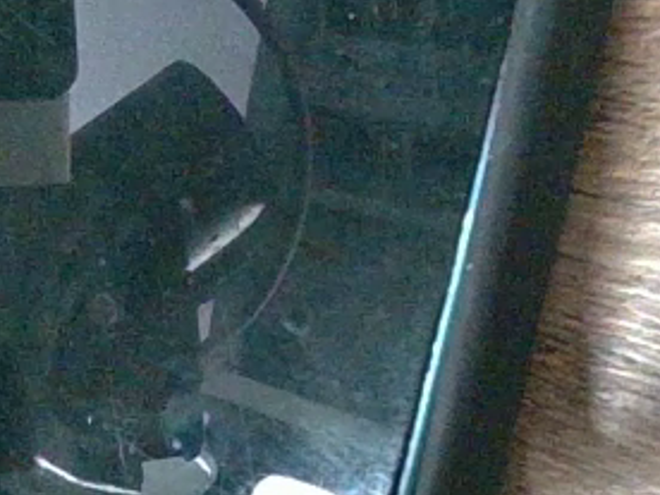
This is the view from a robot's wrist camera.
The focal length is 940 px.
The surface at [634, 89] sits 3.0 inches from the camera.
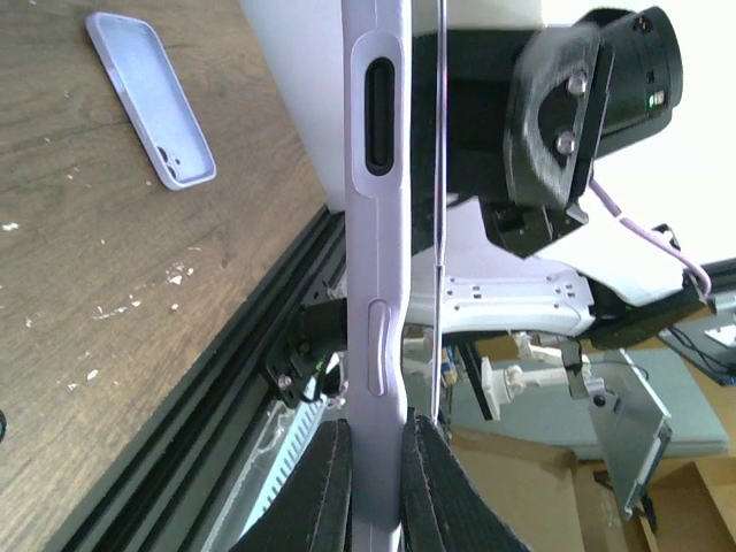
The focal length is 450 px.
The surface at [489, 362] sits 60.9 inches from the camera.
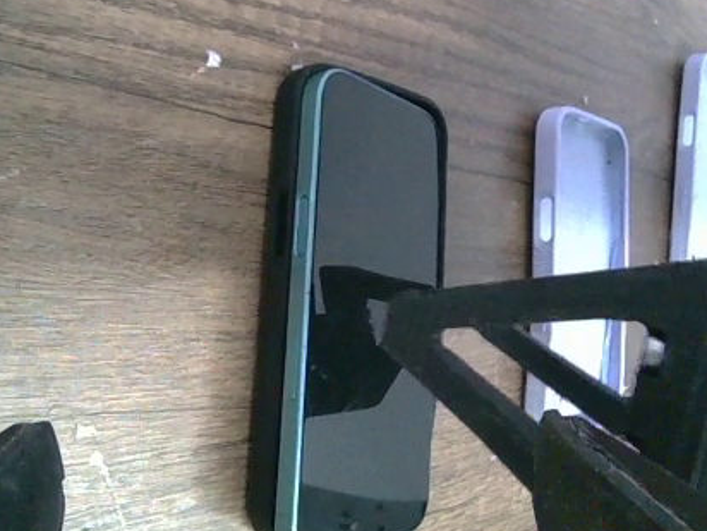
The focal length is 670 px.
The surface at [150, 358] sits 7.3 inches from the camera.
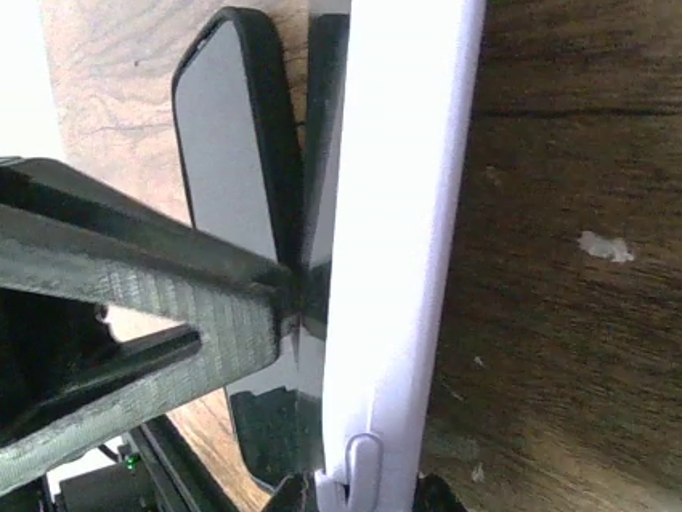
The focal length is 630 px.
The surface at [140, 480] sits 17.6 inches from the camera.
